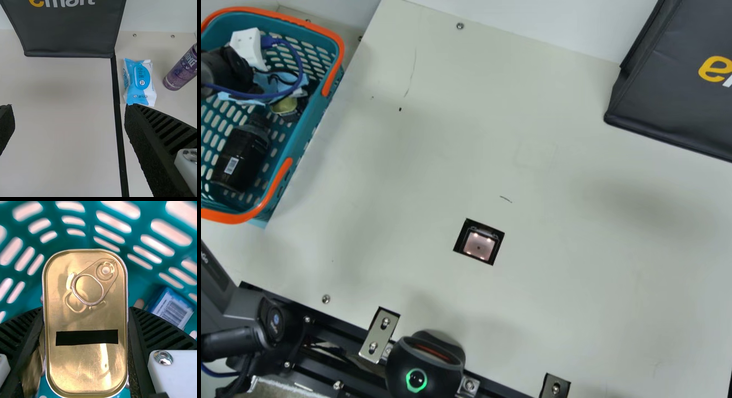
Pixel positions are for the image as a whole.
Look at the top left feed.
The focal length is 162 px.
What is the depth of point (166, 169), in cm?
6.2
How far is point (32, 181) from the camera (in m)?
0.38
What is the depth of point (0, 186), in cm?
37.8
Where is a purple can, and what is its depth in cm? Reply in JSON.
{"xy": [188, 66], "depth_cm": 39.2}
